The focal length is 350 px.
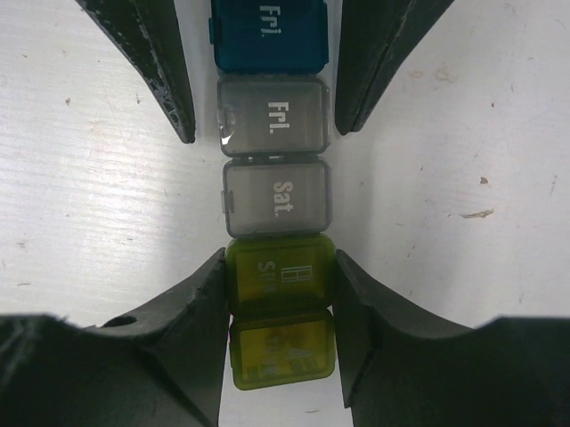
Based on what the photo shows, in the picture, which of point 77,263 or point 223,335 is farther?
point 77,263

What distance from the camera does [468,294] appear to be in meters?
0.17

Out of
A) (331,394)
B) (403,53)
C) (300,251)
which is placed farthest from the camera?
(331,394)

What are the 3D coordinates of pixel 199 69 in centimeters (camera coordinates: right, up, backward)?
(-3.7, 6.3, -14.8)

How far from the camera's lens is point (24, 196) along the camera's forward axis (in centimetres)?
14.9

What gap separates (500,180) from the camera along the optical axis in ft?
0.55

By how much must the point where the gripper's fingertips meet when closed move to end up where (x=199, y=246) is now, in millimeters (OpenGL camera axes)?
(-38, 4, -9)

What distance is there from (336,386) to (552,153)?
0.16 metres

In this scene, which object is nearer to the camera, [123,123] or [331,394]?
[123,123]

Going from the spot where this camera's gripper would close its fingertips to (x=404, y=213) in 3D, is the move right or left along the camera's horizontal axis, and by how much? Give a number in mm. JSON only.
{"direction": "right", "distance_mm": 58}

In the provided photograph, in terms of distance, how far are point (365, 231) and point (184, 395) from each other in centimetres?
11.2

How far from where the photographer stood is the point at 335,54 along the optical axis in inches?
5.98

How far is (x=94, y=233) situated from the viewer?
154 mm

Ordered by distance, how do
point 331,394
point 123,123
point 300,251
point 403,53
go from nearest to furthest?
point 403,53, point 300,251, point 123,123, point 331,394

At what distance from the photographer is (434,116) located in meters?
0.16

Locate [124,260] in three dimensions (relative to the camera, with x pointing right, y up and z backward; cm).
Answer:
(-7.3, -2.0, -15.6)

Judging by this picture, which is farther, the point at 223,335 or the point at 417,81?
the point at 417,81

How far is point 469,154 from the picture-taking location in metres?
0.16

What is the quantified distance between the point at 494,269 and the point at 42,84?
0.734ft

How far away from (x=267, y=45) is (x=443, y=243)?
120mm

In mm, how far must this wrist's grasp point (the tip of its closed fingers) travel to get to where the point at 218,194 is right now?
40

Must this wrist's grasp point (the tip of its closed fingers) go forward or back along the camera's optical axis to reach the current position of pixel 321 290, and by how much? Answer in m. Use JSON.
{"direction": "back", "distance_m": 0.019}

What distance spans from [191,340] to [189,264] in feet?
0.28

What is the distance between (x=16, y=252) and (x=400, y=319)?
0.16 meters

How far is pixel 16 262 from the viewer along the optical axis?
0.15 metres

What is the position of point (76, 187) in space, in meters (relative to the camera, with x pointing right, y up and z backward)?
(-0.092, 0.013, -0.150)

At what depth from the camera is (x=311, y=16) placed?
11.9 centimetres
